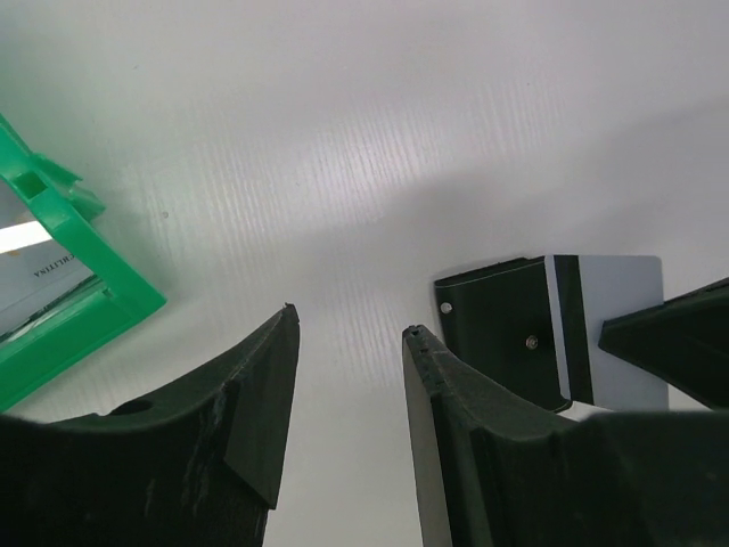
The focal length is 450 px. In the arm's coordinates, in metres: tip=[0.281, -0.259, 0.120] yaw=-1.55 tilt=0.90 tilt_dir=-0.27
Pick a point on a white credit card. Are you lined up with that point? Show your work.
White credit card: pixel (39, 272)
Going straight down, the gripper lands at: (293, 309)
Gap right in the image ≈ -0.120 m
Gap up in the image ≈ 0.020 m
Image right, in the arm's axes = (cos(yaw), sin(yaw)) = (cos(-1.55), sin(-1.55)) = (0.021, -1.000)
Image up, in the arm's axes = (-sin(yaw), cos(yaw)) = (1.000, 0.021)
Move = gap right * image right + gap up * image up = -0.120 * (0.021, -1.000) + 0.020 * (1.000, 0.021) = (0.017, 0.120) m
New position = tip + move = (0.281, -0.259) + (0.017, 0.120) = (0.298, -0.139) m
Length of the move = sqrt(0.017^2 + 0.120^2) = 0.121 m
Lined up (within 0.02 m)? 0.121 >= 0.02, so no
